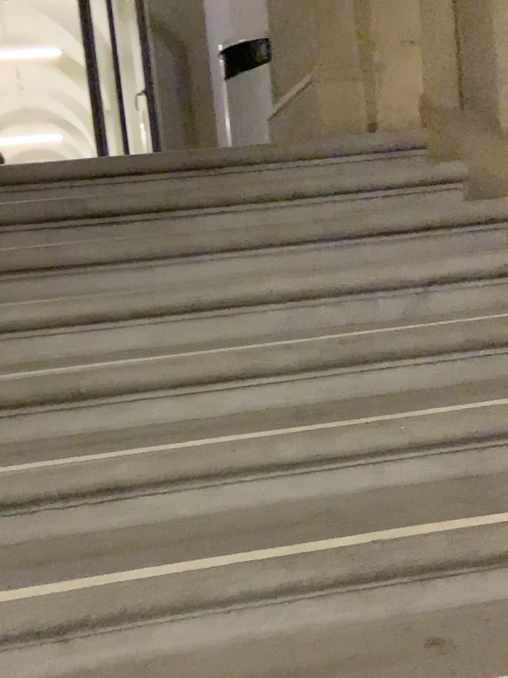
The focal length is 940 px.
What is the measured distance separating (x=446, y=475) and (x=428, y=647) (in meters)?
0.49

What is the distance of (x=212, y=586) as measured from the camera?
159cm

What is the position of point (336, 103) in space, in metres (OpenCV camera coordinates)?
(0.32, -0.91, 3.75)

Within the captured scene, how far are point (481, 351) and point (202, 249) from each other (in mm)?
873

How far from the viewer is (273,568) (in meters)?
1.62

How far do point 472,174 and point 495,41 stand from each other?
443 millimetres

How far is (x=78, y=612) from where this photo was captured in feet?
5.16

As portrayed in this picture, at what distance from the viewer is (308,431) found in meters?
1.99

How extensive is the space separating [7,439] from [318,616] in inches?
31.4

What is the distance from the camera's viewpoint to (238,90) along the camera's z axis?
4.93m

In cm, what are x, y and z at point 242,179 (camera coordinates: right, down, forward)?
(-4, -55, 328)

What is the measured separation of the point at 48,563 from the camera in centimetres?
168

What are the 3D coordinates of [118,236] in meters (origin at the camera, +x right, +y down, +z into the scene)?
(-0.40, -0.30, 2.84)

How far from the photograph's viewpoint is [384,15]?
3.62 meters

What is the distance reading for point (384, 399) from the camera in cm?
214

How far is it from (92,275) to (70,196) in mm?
656

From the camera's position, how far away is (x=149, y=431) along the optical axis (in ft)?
6.72

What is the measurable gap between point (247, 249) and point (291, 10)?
152cm
